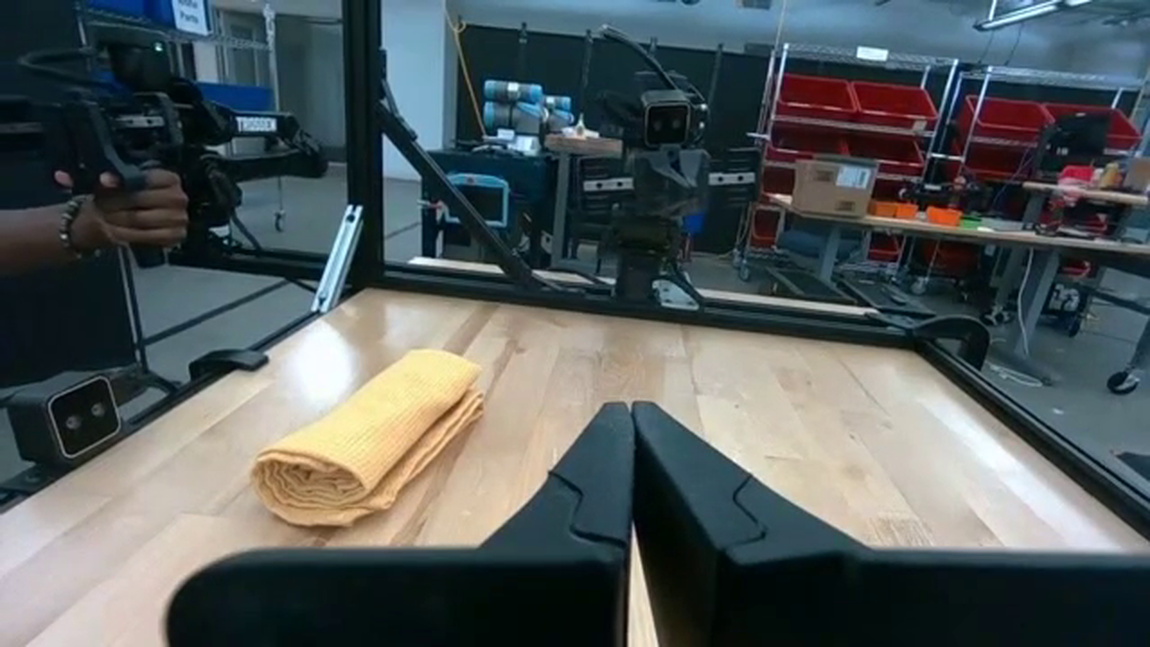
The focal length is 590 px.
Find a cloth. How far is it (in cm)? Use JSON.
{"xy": [333, 473], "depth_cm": 34.1}
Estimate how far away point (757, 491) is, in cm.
7.2
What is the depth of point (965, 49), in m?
3.556
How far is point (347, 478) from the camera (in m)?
0.345
